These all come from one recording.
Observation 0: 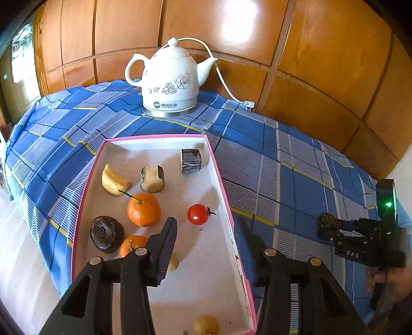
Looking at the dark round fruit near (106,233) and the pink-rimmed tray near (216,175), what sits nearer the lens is the dark round fruit.
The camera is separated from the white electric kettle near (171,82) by 29.5 centimetres.
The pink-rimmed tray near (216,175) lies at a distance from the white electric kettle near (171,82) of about 23.8 centimetres.
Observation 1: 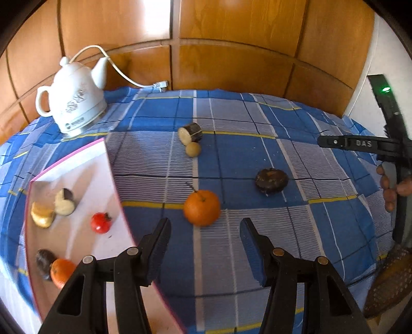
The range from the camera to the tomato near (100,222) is 14.7 centimetres.
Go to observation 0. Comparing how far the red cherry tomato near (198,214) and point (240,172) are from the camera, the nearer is the red cherry tomato near (198,214).
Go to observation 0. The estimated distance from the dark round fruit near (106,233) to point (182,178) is 13.7 centimetres.
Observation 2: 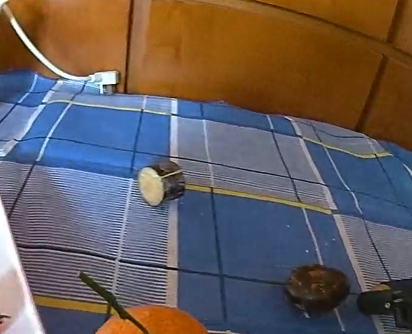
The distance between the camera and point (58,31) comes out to 49.4 centimetres.
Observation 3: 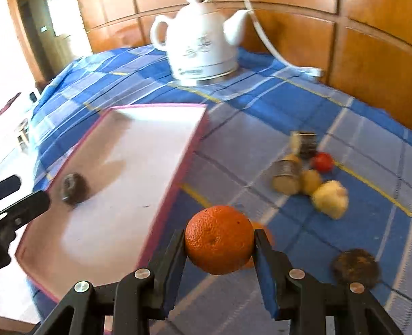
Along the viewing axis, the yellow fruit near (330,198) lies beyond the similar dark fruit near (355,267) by 3.6 centimetres.
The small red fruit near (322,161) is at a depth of 22.0 centimetres.
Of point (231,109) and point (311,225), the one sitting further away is point (231,109).
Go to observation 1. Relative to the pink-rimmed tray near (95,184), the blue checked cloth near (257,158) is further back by 6.4 centimetres.
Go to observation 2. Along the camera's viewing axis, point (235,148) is 44.8 centimetres out.
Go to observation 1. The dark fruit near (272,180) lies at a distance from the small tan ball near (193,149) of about 12.5 centimetres.
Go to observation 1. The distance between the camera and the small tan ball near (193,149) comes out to 24.1 centimetres.
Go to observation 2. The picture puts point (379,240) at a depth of 36.6 centimetres.
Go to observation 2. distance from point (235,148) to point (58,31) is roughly 30.5 centimetres
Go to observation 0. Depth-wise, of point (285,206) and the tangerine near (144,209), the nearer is the tangerine near (144,209).
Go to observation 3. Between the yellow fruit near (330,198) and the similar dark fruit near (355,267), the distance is 7.0 centimetres.
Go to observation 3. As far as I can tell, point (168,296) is 7.0 centimetres from the camera.
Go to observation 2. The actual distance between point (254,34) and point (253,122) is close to 13.6 centimetres.
